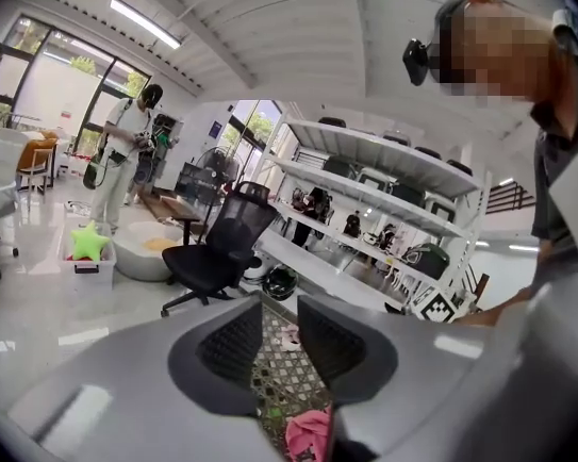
Q: Is it more than 2m from the camera to the point at (426, 245)? Return a boolean.
A: false
Q: what is distance of the point at (160, 216) to the camera
In m, please.
A: 2.10m
Q: Find the distance between the point at (223, 76) and the camera. In m, please.
A: 2.09m
Q: How far away does the point at (232, 205) sit from the point where this was shot? In m, please.
A: 1.33m
Q: Need depth of the point at (212, 85) from the camera. In m, please.
A: 2.47m
Q: Is the point at (197, 203) more than 8m from where the picture was taken? Return a boolean.
A: false
